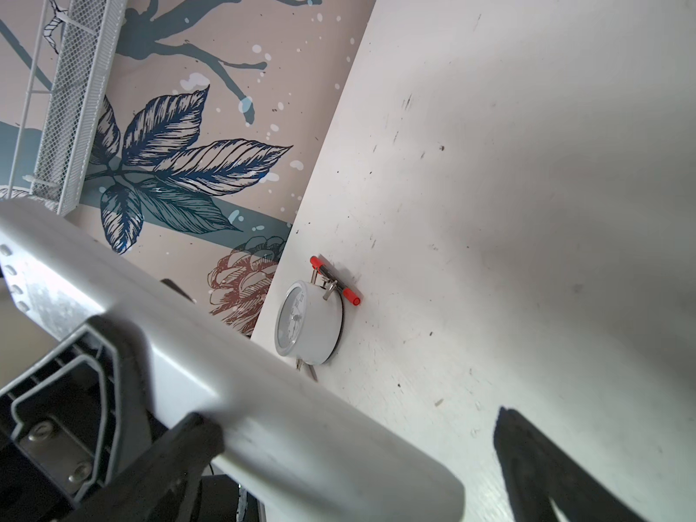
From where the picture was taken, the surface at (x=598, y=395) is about 13 cm away.
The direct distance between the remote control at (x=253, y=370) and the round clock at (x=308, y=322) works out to 22 cm.
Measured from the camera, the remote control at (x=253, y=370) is 9 cm away.
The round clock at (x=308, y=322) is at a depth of 30 cm.
